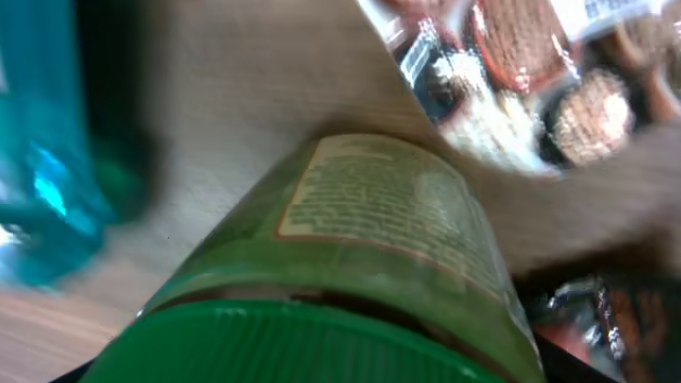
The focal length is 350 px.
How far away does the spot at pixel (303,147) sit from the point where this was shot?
~3.8 inches
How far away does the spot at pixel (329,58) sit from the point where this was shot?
~3.4 inches
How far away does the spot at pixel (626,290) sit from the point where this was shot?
~3.5 inches
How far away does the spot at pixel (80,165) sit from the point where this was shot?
~4.2 inches
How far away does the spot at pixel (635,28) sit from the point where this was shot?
~2.4 inches
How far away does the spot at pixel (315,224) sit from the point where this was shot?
~2.4 inches
